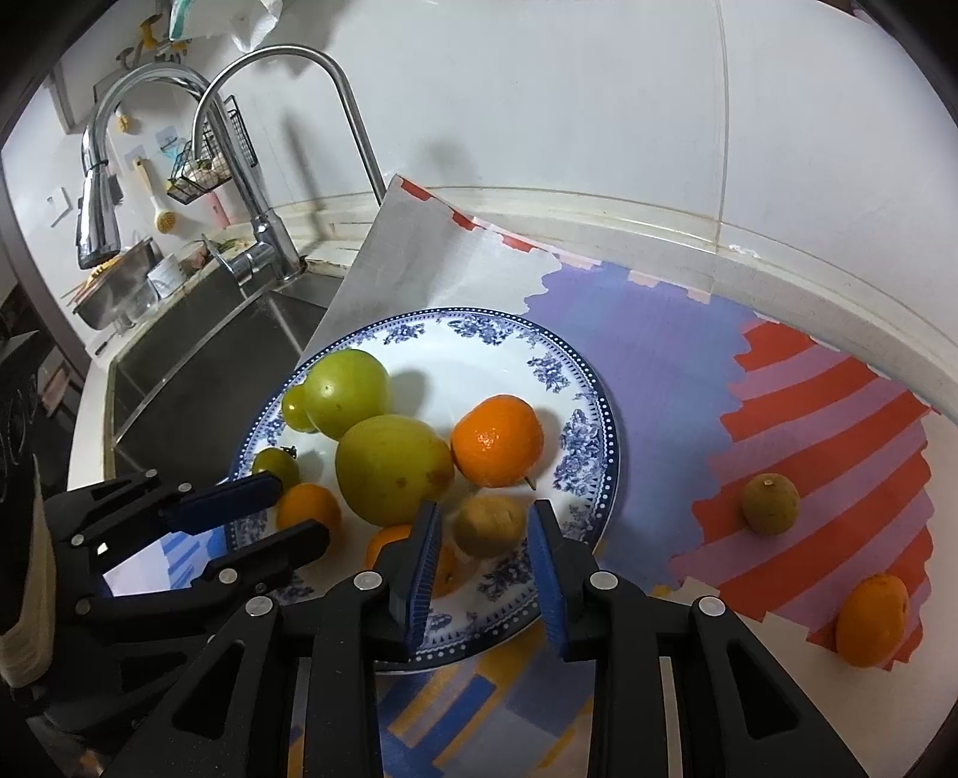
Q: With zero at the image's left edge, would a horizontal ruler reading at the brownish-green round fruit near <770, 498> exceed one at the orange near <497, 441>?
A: yes
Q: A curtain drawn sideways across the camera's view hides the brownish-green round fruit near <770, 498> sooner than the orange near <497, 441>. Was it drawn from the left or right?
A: right
